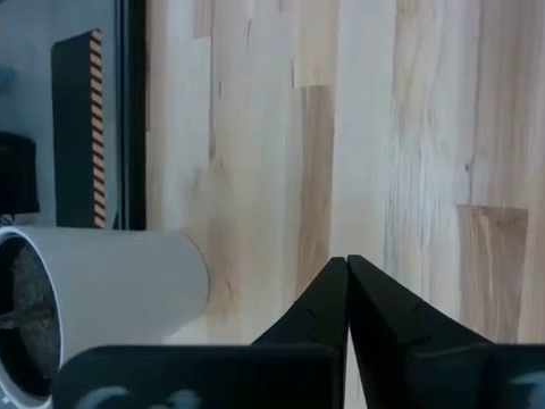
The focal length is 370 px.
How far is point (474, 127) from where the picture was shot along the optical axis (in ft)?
0.71

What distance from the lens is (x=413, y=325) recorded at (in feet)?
0.20

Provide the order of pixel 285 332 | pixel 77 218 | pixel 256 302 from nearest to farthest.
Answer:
pixel 285 332 < pixel 256 302 < pixel 77 218

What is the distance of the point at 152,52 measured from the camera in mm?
392

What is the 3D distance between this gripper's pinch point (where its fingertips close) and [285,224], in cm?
19.6

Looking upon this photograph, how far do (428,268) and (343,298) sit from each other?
0.18 metres

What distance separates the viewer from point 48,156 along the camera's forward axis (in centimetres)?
233.8

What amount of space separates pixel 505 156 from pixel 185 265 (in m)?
0.27

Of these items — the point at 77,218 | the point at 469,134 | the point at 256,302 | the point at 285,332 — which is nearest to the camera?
the point at 285,332

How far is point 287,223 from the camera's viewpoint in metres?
0.30

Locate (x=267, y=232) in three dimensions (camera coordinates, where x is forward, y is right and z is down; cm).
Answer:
(31.5, -0.4, 2.4)

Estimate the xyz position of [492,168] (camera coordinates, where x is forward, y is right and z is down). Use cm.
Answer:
(21.0, 13.3, -2.2)

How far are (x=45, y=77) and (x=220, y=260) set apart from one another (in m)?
2.48

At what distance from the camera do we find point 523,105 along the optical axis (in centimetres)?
19.9

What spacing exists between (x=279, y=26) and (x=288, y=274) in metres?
0.20

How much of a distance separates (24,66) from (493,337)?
2.96 m

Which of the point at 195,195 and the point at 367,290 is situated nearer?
the point at 367,290

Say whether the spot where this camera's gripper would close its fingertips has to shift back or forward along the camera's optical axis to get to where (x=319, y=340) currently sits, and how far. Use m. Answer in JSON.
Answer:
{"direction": "back", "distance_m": 0.049}

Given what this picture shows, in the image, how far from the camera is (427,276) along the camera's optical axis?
236 mm

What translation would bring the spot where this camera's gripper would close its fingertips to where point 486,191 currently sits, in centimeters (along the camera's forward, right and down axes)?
(10.5, 11.0, -2.8)

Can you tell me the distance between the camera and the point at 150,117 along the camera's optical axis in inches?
15.71

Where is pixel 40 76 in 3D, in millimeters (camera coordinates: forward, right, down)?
(2346, -1382, -765)

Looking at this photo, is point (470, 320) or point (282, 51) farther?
point (282, 51)

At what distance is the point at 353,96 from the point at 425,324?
22.6cm

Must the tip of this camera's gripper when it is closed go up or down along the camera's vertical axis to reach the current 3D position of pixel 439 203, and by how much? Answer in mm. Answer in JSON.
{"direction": "up", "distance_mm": 21}

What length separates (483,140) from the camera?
21.3 centimetres

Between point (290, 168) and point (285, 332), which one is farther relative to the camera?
point (290, 168)
